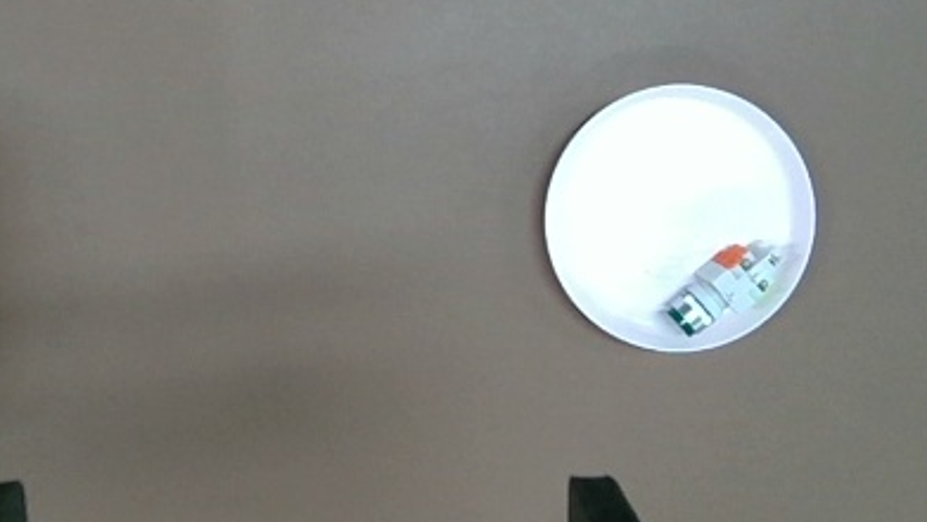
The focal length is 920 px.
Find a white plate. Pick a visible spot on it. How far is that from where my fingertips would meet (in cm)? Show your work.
Where the fingertips would meet: at (298, 497), depth ≈ 16.4 cm
White plate: at (681, 172), depth ≈ 63.8 cm
Ahead = object depth - fingertip depth = 63.8 - 16.4 = 47.4 cm
Right of the fingertips ≈ 23.5 cm
Down from the fingertips ≈ -5.3 cm
Total distance = √(ahead² + right² + down²) = √(47.4² + 23.5² + (-5.3)²) = 53.2 cm
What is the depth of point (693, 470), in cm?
65.3
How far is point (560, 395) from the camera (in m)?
0.655
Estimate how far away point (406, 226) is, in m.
0.653
